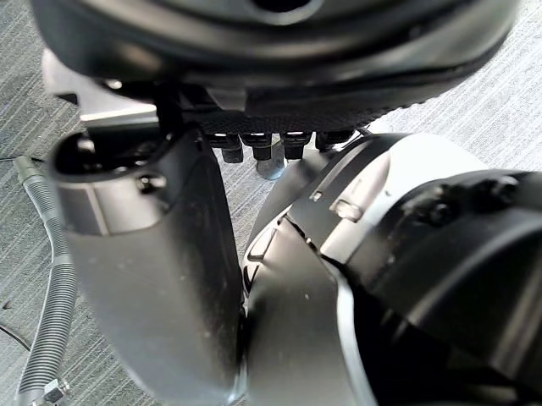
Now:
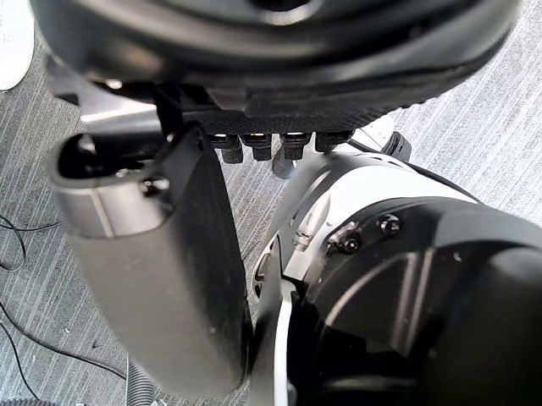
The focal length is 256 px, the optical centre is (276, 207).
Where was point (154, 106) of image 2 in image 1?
on the gripper
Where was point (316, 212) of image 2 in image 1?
[368, 178]
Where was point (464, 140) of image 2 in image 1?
hidden
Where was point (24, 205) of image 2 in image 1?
out of view
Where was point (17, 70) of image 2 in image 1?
out of view
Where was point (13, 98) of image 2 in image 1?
out of view
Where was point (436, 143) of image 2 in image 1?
hidden
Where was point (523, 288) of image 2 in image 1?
out of view
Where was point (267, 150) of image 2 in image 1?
on the gripper
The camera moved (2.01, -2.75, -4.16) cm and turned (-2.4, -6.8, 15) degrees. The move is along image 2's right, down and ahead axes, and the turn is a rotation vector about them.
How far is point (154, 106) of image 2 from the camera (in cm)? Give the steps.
Same point in image 1: it moves with the camera, so can't triangulate
Depth by eye ≈ 5.1 cm
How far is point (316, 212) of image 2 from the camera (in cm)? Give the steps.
Same point in image 1: (368, 178)
Lens distortion: small
Without the rotation = (368, 178) rotated by (2.4, 6.8, -15) degrees = (392, 137)
Shift in x = 392 − 316 = 76 px
Pixels from centre = 392 − 276 = 116 px
Depth = (focal length × move right − pixels from centre × move ahead) / shift = (256 × 2.01 − 116 × (-4.16)) / 76 = (514.56 − (-482.56)) / 76 = 997.12 / 76 = 13.1 cm
